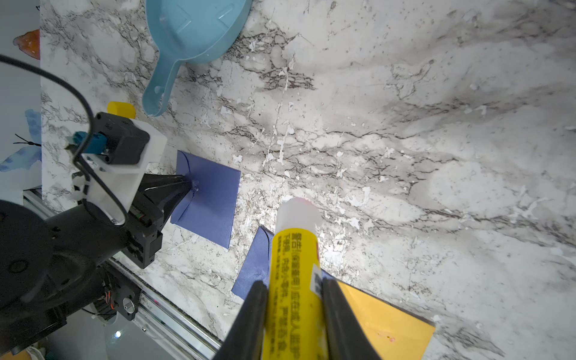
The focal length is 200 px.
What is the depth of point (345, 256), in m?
0.234
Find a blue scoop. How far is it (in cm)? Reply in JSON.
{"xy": [195, 28], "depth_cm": 25.9}
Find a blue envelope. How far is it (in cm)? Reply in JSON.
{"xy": [205, 210], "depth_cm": 29.7}
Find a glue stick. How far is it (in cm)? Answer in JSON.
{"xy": [295, 334], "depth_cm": 6.3}
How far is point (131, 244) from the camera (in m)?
0.202
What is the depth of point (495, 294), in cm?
18.9
